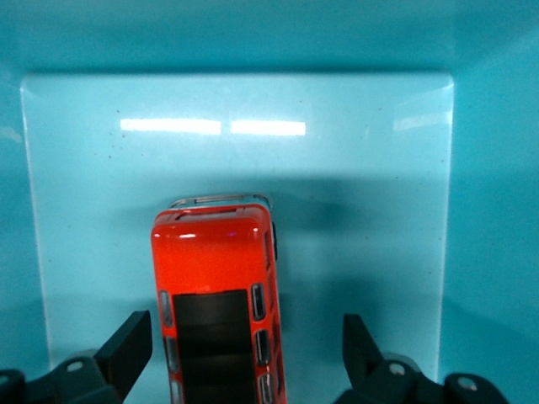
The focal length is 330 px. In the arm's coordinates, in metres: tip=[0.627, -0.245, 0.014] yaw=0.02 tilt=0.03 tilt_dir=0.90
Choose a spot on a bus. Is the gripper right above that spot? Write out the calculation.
Bus: at (217, 295)
Spot straight below the gripper: (250, 321)
Offset right in the picture ≈ -0.009 m
Offset up in the picture ≈ 0.030 m
Picture right, in the arm's axes = (cos(yaw), sin(yaw)) = (cos(0.02), sin(0.02)) = (1.000, 0.020)
Picture up, in the arm's axes = (-sin(yaw), cos(yaw)) = (-0.020, 1.000)
Move = offset right · picture right + offset up · picture up = -0.009 · (1.000, 0.020) + 0.030 · (-0.020, 1.000) = (-0.010, 0.030) m
Goal = tip + move = (0.627, -0.245) + (-0.010, 0.030) = (0.617, -0.215) m
Length of the move = √((-0.010)² + 0.030²) = 0.032 m
Lined up (within 0.02 m)? 0.032 ≥ 0.02, so no
